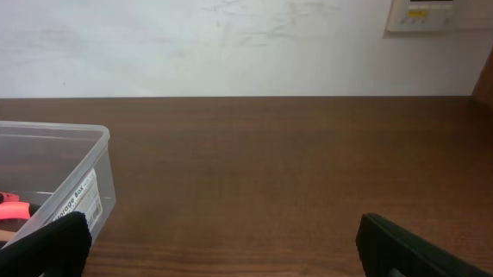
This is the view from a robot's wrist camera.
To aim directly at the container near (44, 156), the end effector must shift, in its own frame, down.
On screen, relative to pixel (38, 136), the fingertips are lower.
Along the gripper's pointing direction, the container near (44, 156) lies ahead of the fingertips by 21.1 cm.
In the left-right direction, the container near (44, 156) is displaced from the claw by 21.3 cm to the left.
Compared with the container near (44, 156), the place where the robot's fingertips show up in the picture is lower.
